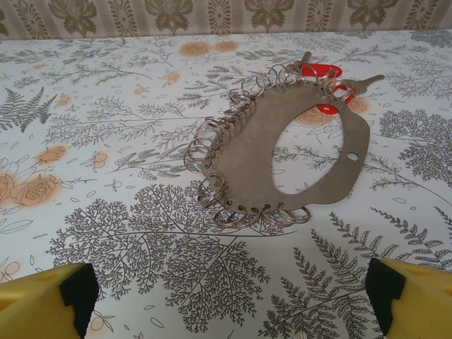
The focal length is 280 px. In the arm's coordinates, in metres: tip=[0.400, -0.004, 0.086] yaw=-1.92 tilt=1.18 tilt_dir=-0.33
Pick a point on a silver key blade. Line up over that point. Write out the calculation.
Silver key blade: at (367, 83)
Spot straight below the gripper: (237, 326)
Error right in the image ≈ 0.145 m
Error up in the image ≈ 0.220 m
Image right, in the arm's axes = (cos(yaw), sin(yaw)) = (cos(-1.92), sin(-1.92)) = (-0.342, -0.940)
Image up, in the arm's axes = (-sin(yaw), cos(yaw)) = (0.940, -0.342)
Move = error right * image right + error up * image up = 0.145 * (-0.342, -0.940) + 0.220 * (0.940, -0.342) = (0.157, -0.212) m
New position = tip + move = (0.400, -0.004) + (0.157, -0.212) = (0.557, -0.216) m
Distance to move = sqrt(0.157^2 + (-0.212)^2) = 0.264 m
Lined up before moving (within 0.02 m)? 0.264 >= 0.02, so no
